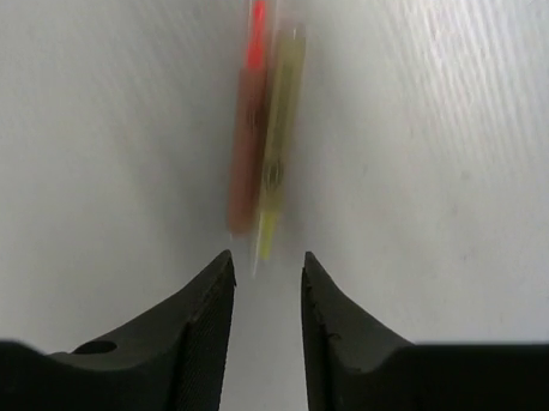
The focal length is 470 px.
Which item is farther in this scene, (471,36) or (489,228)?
(489,228)

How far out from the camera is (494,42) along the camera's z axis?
18.3cm

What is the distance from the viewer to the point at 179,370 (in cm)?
7.6

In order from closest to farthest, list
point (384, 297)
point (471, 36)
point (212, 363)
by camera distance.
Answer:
point (212, 363) < point (471, 36) < point (384, 297)

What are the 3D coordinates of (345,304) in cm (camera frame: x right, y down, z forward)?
(1.5, 2.1, 10.0)

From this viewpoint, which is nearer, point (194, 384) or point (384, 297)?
point (194, 384)

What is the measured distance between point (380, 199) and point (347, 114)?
4.2 cm

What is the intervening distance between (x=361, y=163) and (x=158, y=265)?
116 millimetres

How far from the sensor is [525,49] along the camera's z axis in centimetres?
18.2

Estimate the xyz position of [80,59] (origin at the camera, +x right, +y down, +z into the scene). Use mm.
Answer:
(-86, -65, 209)

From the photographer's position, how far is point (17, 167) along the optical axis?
23.5cm

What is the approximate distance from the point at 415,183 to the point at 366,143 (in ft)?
0.096

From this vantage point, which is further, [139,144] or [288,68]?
[139,144]

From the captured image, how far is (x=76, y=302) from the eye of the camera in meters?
0.262

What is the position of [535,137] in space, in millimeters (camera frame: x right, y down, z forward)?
(110, -29, 194)

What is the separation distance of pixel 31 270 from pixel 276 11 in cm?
18.8

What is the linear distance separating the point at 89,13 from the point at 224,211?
0.342 ft

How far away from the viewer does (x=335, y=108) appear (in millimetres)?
202

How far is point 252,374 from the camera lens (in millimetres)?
264

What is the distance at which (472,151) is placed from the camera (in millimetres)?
200

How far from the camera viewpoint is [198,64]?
203 mm

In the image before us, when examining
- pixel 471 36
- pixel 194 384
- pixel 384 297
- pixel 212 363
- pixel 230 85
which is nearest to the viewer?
pixel 194 384

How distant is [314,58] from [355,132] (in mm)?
36
